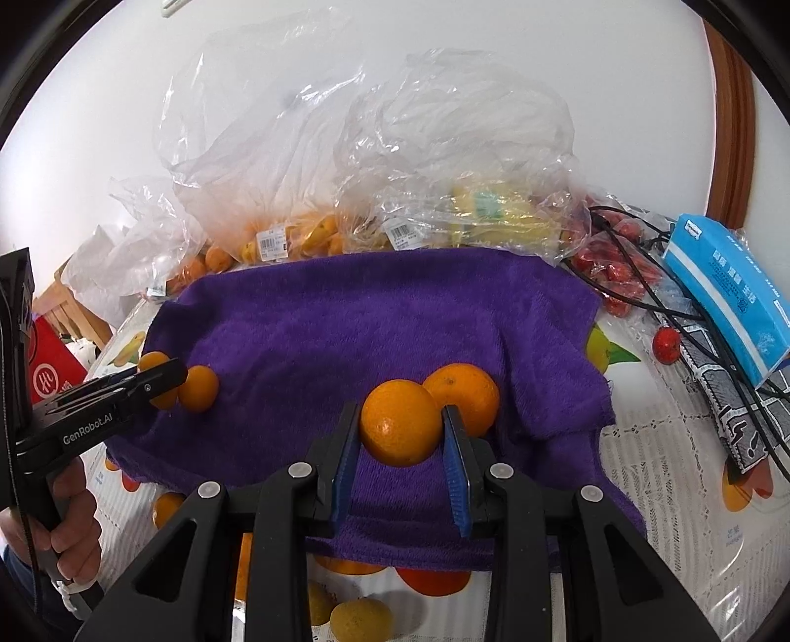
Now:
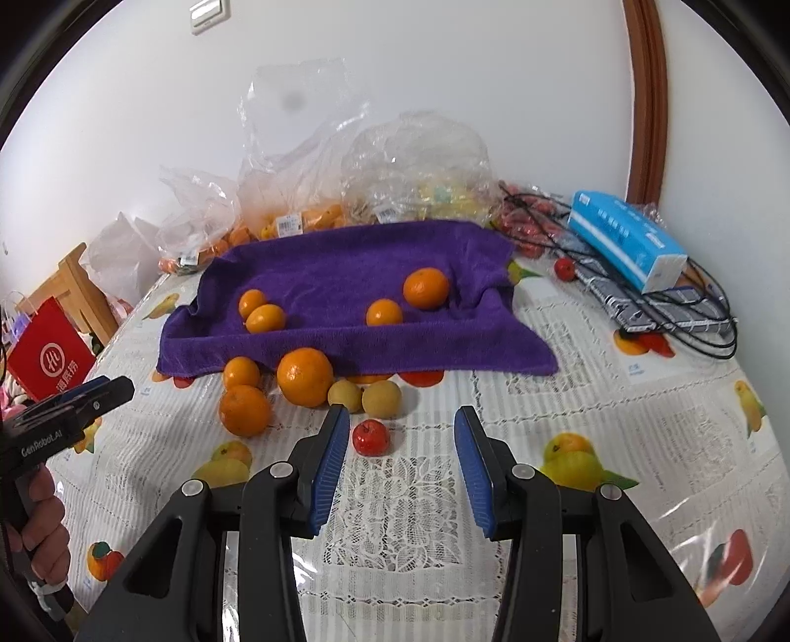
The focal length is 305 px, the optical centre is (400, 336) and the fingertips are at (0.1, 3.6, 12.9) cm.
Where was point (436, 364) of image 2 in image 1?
[461, 562]
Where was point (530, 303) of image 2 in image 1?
[622, 418]
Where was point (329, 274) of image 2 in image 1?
[311, 336]
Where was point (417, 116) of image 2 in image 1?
[447, 65]
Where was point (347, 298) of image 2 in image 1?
[330, 392]
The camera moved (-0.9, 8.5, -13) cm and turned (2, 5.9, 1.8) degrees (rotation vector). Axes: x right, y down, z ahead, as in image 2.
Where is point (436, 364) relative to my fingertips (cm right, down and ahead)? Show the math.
Same point in image 1: (461, 562)
Lens distortion: too large to triangulate
Depth ≈ 23.4 cm
Right of the camera = (x − centre x) × depth / focal length = (436 − 400) × 23.4 / 305 = 2.8 cm
Down from the camera = (y − centre y) × depth / focal length = (364 − 336) × 23.4 / 305 = 2.1 cm
Offset = (right, down, depth) − fingertips = (2.8, 2.1, 23.4) − (0.1, 3.6, 12.9) = (2.7, -1.5, 10.5) cm
Between the fingers? no
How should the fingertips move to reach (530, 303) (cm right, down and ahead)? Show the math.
Same point in image 1: (622, 418)
Lens distortion: too large to triangulate
Depth ≈ 28.8 cm
Right of the camera ≈ 13.1 cm
Down from the camera ≈ -3.3 cm
Offset = (right, down, depth) − fingertips = (13.1, -3.3, 28.8) − (0.1, 3.6, 12.9) = (13.0, -6.9, 15.9) cm
Between the fingers? no
